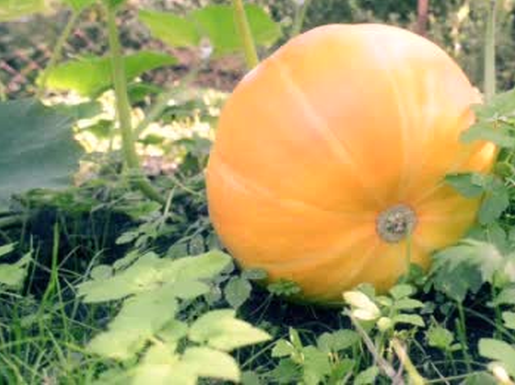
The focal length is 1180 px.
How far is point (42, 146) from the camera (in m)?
1.280
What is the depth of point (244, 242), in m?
1.154
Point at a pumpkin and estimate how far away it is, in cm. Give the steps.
Position in the image: (346, 160)
Endpoints: (236, 257), (455, 65)
Size in the image = √((455 - 236)² + (257 - 65)²) = 291 px
Real size ≈ 28.0 cm
Distance = focal length × real size / size in the image = 1180 × 28.0 / 291 = 113.5 cm
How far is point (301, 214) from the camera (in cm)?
112.8
